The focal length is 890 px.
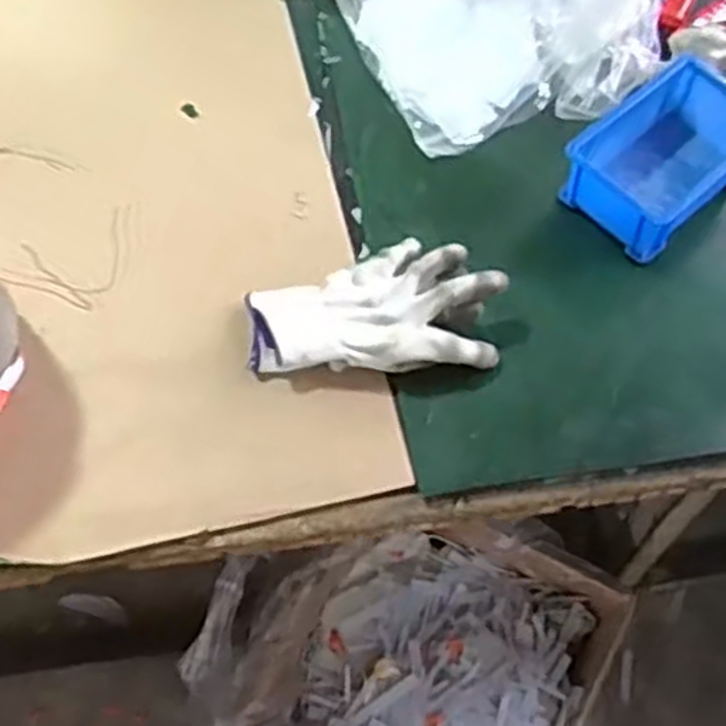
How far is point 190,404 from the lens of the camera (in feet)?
2.067

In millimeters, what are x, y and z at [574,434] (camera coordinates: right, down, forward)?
(145, 49, 604)

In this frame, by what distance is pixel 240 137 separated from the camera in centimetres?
74.5

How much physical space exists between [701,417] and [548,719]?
0.558 meters

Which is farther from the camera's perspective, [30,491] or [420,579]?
[420,579]

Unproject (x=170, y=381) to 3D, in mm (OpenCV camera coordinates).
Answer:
(-136, 14, 641)

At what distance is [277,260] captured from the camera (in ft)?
2.273

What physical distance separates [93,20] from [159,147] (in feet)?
0.477

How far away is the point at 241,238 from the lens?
2.327 ft

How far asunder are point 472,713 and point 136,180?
687 millimetres

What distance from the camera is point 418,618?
3.561ft

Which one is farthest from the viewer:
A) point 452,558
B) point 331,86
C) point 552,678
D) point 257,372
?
point 452,558

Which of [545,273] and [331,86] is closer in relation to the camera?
[545,273]

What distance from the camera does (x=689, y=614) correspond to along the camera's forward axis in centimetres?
138.4

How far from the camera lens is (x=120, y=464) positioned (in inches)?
23.86

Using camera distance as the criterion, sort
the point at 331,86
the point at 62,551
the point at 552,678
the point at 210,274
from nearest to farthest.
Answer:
1. the point at 62,551
2. the point at 210,274
3. the point at 331,86
4. the point at 552,678

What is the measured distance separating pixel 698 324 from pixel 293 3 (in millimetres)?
446

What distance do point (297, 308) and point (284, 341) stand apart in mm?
27

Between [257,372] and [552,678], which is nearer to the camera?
[257,372]

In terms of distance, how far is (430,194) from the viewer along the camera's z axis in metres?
0.704

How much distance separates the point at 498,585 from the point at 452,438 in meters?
0.543

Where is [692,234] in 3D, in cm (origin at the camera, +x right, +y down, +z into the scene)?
(25.4, -9.8, 68.6)

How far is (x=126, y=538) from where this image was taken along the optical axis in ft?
1.904
